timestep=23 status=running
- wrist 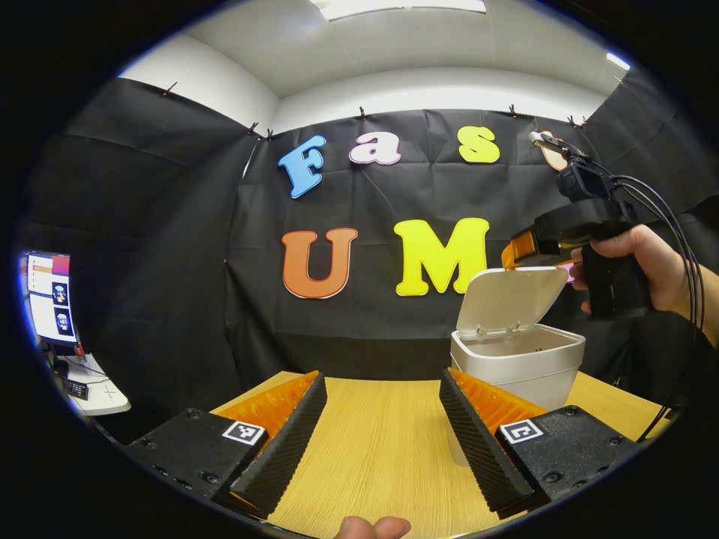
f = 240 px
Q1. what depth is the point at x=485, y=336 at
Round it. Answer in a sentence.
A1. That's 41 cm.

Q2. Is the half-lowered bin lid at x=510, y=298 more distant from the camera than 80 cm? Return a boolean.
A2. False

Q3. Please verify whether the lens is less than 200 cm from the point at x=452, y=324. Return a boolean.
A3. True

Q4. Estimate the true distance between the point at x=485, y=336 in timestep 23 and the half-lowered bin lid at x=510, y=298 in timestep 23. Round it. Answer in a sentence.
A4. I'd say 11 cm.

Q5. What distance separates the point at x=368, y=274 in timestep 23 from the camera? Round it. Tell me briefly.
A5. Roughly 89 cm.

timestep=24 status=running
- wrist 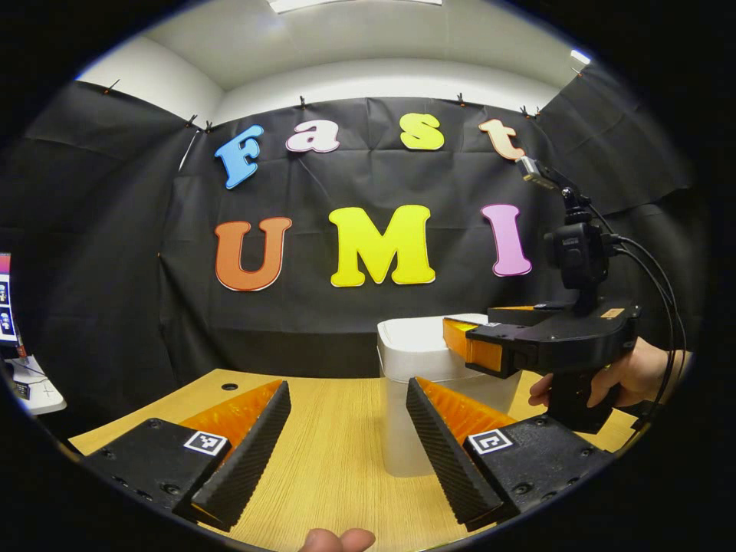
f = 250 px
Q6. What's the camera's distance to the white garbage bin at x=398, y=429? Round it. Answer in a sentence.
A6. I'd say 25 cm.

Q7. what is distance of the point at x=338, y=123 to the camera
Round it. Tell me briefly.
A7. About 91 cm from the camera.

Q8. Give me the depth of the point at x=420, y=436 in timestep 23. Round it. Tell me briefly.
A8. Approximately 40 cm.

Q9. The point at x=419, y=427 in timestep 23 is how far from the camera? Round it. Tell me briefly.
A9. 44 cm from the camera.

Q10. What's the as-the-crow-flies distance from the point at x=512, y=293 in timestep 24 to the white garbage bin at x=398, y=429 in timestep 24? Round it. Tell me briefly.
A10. About 74 cm apart.

